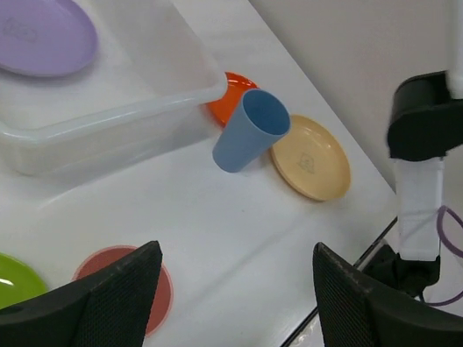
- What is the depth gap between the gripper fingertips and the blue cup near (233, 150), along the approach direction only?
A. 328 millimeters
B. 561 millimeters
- A
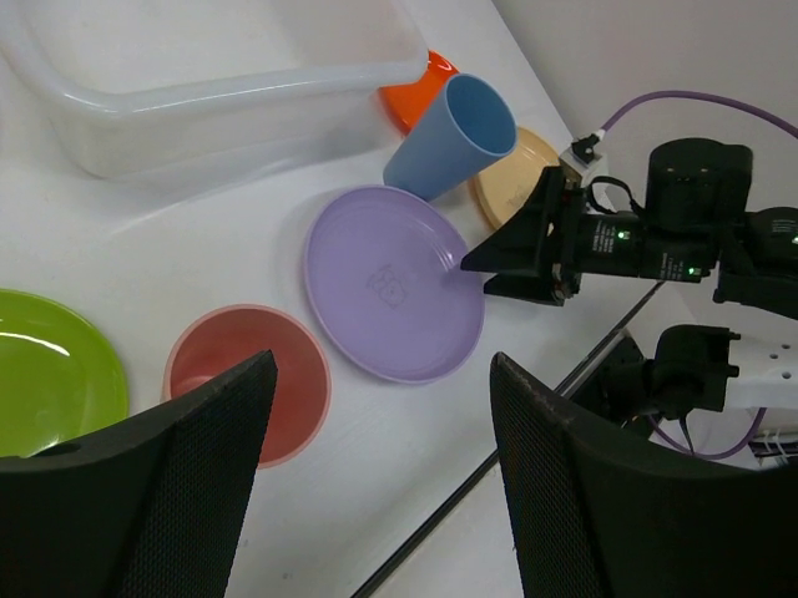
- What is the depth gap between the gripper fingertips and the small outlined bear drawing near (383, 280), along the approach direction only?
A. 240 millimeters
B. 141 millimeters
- A
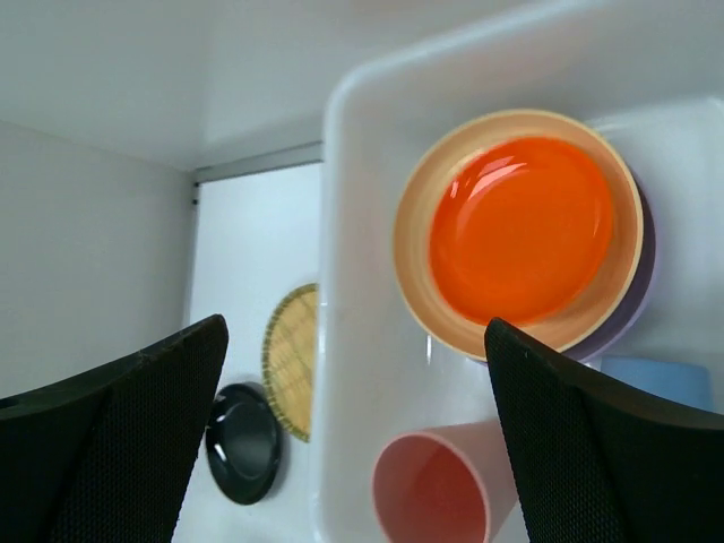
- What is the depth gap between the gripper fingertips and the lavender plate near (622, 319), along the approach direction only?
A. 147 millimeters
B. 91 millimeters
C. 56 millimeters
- B
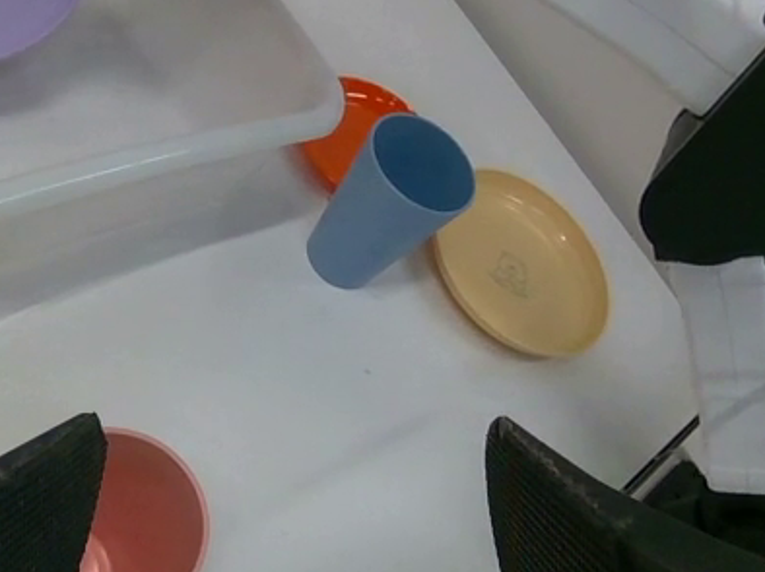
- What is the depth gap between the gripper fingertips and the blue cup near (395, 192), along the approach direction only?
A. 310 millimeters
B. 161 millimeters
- A
